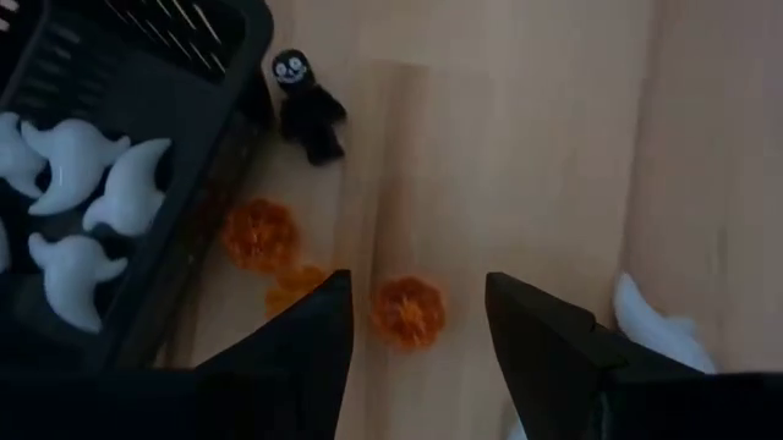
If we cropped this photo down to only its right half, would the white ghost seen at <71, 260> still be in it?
no
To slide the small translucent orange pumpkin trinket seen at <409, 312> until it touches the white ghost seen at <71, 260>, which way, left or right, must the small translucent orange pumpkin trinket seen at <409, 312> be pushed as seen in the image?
left
